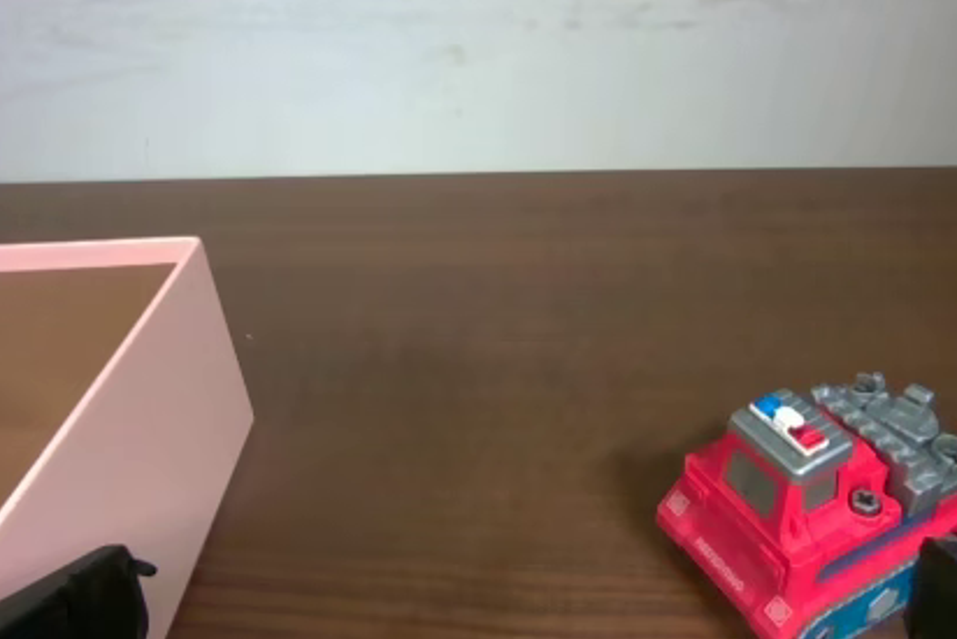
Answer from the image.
How far is the toy car at (804,507) from me, looking through this camera, in centimetres? Number only. 23.6
The box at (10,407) closer than 74 centimetres to the fingertips? (yes/no) Yes.
Estimate how far the toy car at (804,507) sits to the left or right of the gripper tips. I need it in centimetres. Number only. Use signs: + is right. 9.3
